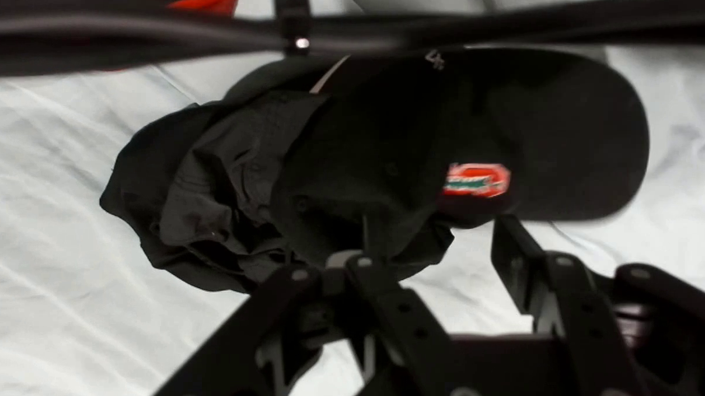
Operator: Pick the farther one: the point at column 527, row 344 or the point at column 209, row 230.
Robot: the point at column 209, row 230
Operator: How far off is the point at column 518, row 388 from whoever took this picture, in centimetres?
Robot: around 8.1 centimetres
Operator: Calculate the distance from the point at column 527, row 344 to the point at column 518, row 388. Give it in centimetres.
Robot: around 1.5 centimetres
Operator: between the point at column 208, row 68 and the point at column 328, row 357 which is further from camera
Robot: the point at column 328, row 357
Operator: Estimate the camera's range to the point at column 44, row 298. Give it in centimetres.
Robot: around 44.5 centimetres
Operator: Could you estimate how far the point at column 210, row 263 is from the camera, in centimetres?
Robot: around 36.2 centimetres
